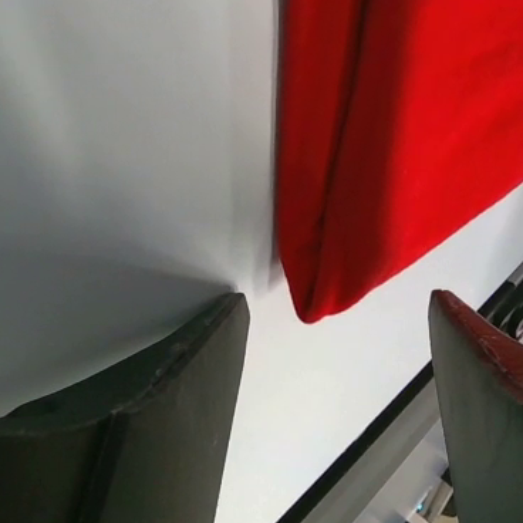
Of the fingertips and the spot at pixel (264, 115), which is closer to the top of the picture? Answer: The spot at pixel (264, 115).
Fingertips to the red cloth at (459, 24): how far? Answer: About 7.4 cm.
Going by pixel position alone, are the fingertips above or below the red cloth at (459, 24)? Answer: Below.
